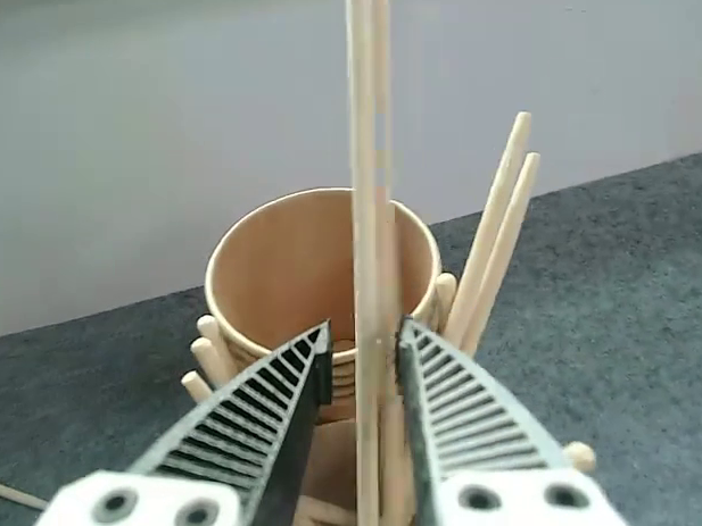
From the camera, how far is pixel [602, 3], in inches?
14.1 inches.
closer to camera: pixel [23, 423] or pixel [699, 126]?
Pixel [23, 423].
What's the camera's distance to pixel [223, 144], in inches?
13.7 inches.
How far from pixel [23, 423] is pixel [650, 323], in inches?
16.8 inches.
